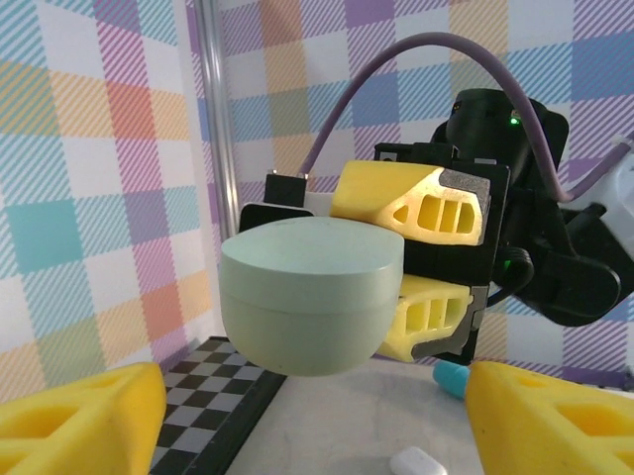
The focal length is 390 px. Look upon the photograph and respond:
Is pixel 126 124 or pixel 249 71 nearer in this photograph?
pixel 126 124

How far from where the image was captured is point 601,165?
25.9 centimetres

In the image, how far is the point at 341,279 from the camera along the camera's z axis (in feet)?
0.25

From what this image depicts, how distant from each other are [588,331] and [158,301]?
2.434 feet

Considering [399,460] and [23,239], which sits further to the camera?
[23,239]

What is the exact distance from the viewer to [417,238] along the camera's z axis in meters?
0.12

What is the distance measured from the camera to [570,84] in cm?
59.3

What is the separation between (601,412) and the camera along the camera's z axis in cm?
6.6

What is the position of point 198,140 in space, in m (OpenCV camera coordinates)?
(-0.233, -0.204, 0.802)

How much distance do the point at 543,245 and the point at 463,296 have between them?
4.89 inches

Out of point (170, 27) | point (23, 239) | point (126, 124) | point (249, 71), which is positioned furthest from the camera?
point (249, 71)

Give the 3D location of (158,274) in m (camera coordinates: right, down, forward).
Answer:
(-0.277, 0.065, 0.701)

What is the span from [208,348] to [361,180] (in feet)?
2.22

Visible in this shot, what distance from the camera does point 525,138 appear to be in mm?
227

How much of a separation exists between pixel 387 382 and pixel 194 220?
0.48 m

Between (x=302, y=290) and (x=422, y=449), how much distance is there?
49.7cm

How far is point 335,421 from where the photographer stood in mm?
552

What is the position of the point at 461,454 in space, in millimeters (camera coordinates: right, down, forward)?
(182, 262, 467)

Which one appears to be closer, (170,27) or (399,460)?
(399,460)

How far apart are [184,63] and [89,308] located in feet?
1.62

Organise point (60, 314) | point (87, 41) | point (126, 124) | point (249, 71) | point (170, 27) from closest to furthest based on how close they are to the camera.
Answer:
1. point (60, 314)
2. point (87, 41)
3. point (126, 124)
4. point (170, 27)
5. point (249, 71)

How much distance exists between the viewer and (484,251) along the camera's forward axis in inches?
6.45

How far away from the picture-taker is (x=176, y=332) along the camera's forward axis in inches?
29.33
